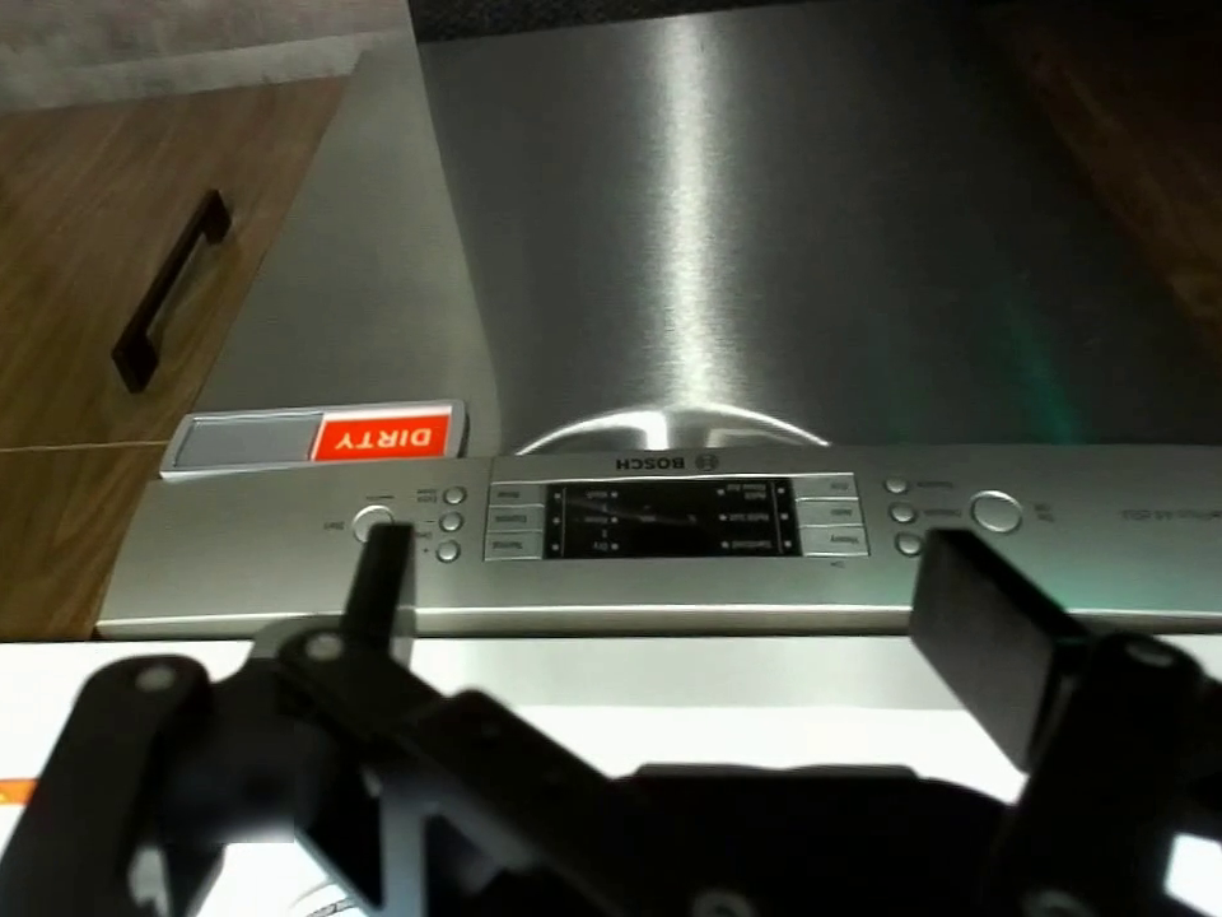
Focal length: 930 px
If the larger round button at [998, 513] and the black display traded places, would the larger round button at [998, 513] end up to the right or left of the black display?
(a) right
(b) left
-> b
After rotating the picture a whole turn, is the black display on the right or left of the larger round button at [998, 513]?
(a) right
(b) left
-> b
